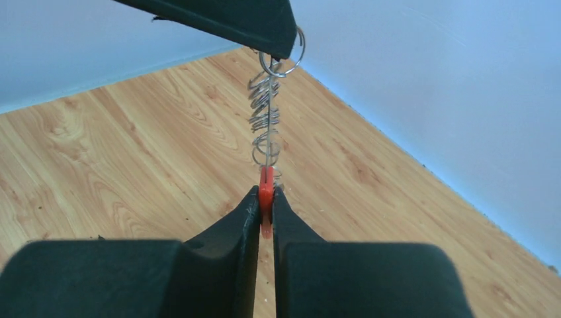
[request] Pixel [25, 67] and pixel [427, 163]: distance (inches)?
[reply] About 31.3 inches apart.
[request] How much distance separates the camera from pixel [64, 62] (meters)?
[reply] That's 0.488 meters.
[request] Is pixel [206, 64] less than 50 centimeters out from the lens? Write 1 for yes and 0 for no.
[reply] 0
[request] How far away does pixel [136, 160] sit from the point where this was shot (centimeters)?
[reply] Approximately 43.4 centimeters.
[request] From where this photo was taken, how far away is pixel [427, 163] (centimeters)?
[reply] Pixel [427, 163] sits about 65.9 centimeters away.
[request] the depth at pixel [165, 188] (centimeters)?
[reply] Roughly 42.1 centimeters from the viewpoint.
